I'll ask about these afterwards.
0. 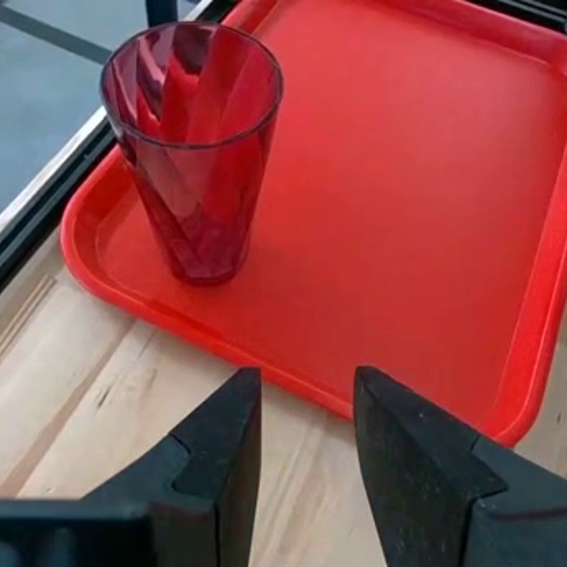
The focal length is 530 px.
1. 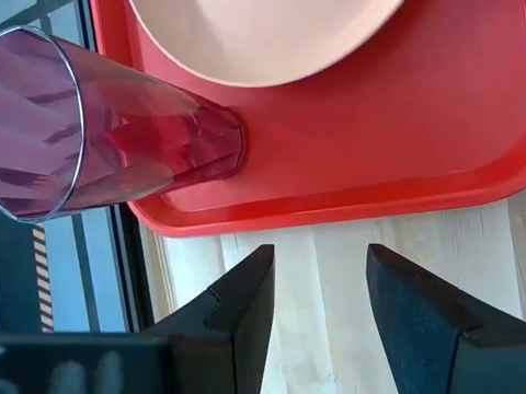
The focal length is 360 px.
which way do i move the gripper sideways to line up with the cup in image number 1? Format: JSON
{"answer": "left"}
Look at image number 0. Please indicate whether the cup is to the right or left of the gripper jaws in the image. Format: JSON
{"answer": "left"}
